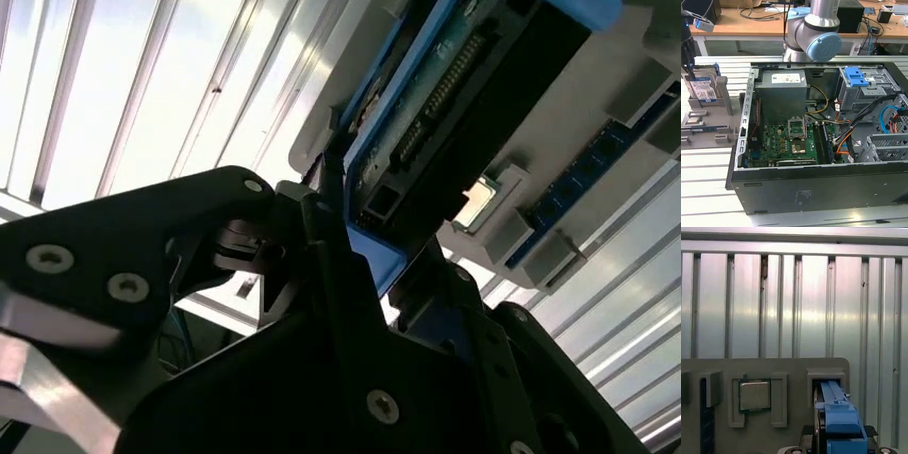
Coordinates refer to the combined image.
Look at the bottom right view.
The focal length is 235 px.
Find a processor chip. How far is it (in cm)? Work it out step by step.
Location: (754, 396)
Opposite edges: (739, 395), (769, 395)
Apparent size = 769 - 739 = 30 px
Physical size ≈ 3.2 cm
Depth = focal length × physical size / apparent size = 235 × 3.2 / 30 = 25.1 cm
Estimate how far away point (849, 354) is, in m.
0.276
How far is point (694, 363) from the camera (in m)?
0.266
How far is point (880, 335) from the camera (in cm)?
27.8
